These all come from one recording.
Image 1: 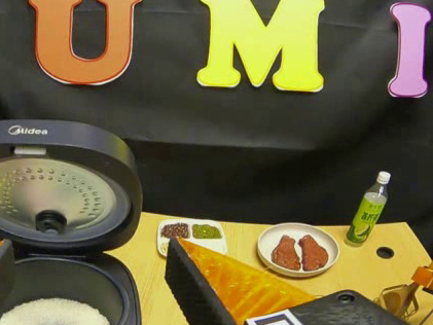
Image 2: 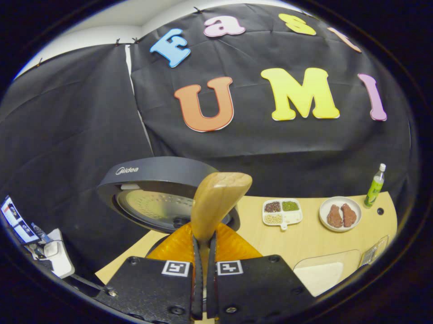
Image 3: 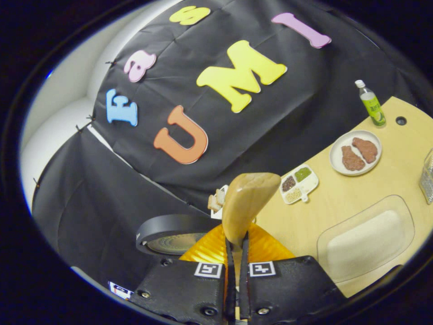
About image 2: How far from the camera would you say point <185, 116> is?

73.0 cm

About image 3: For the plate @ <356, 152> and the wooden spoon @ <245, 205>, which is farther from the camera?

The plate

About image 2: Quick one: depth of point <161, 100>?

73.3 cm

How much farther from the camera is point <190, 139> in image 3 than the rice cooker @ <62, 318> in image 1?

38.9 cm

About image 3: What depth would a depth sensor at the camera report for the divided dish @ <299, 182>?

51.8 cm

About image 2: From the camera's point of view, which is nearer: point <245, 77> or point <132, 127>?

Point <245, 77>

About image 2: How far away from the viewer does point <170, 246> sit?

8.7 cm

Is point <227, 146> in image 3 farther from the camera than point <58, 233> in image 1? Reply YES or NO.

YES

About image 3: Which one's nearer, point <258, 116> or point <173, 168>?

Point <258, 116>

